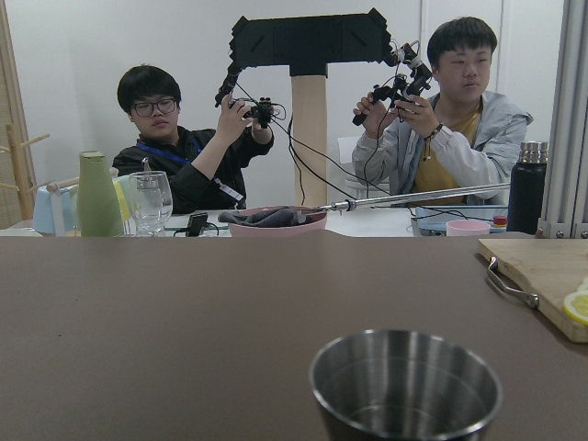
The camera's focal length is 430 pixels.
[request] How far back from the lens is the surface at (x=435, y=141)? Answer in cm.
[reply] about 121.6 cm
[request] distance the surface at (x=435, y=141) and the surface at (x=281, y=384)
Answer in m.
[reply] about 1.063 m
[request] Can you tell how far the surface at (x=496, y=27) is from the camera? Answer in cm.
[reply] about 229.2 cm
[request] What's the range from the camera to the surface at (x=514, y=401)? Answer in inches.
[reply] about 10.7 in
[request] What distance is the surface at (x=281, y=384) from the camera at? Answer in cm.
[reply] about 29.8 cm
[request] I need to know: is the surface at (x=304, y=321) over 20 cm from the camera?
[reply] yes
